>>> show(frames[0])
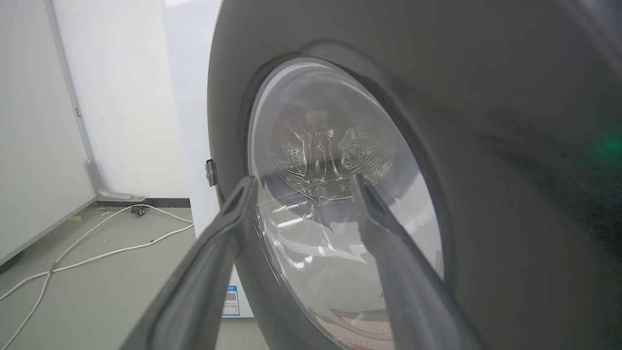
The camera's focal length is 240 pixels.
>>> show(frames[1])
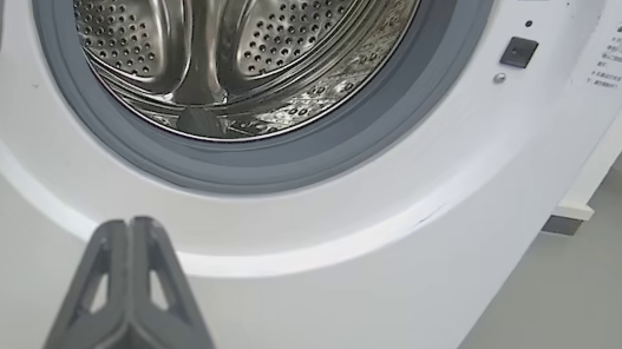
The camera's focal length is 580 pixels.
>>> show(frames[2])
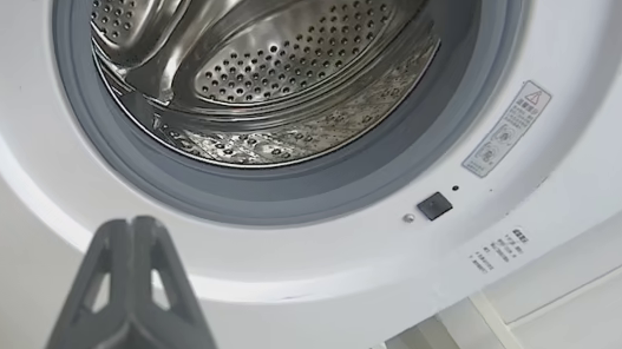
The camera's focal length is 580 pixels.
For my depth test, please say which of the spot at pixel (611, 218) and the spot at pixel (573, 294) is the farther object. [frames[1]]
The spot at pixel (611, 218).
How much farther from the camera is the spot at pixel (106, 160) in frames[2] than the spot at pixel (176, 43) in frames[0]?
11.4 centimetres.
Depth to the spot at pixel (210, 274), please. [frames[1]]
53.7 centimetres.
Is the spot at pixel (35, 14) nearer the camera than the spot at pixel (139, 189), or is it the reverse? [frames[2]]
The spot at pixel (35, 14).
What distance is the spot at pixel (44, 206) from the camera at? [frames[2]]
48.2 centimetres.
